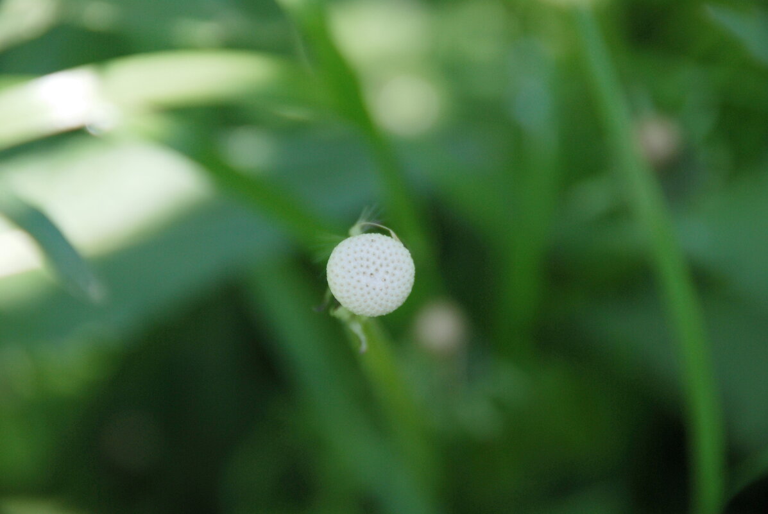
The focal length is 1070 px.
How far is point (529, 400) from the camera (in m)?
0.179
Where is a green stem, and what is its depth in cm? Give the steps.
Position in the image: (393, 396)
Edge pixels: (342, 308), (432, 489)
Apparent span = sqrt((432 - 342)^2 + (489 - 308)^2) = 202 px
Real span: about 2.8 cm
Depth = focal length * real span / apparent span = 1070 * 2.8 / 202 = 14.8 cm
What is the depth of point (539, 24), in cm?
20.9
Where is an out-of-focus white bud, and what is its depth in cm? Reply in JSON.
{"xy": [441, 327], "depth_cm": 17.0}
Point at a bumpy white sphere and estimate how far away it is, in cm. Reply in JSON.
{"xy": [370, 273], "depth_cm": 11.1}
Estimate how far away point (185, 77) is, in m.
0.158
